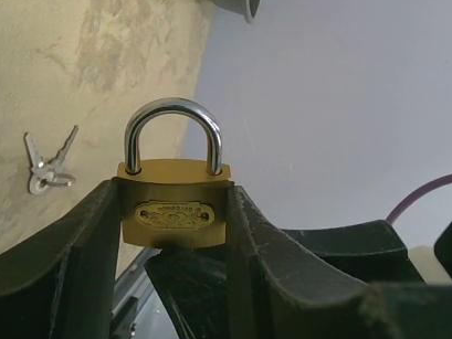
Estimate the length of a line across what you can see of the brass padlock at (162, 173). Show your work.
Physical span ≈ 3.6 cm
Opposite edges: (118, 173), (229, 173)
Apparent span = 229 − 118 = 111 px
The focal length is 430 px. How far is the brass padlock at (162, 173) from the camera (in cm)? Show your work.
Distance from the camera = focal length × physical span ÷ apparent span = 430 × 3.6 ÷ 111 = 13.9 cm
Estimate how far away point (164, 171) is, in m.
0.141
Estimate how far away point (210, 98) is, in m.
0.704
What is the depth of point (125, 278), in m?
0.515
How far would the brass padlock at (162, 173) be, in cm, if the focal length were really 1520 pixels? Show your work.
Distance from the camera = focal length × physical span ÷ apparent span = 1520 × 3.6 ÷ 111 = 49.3 cm
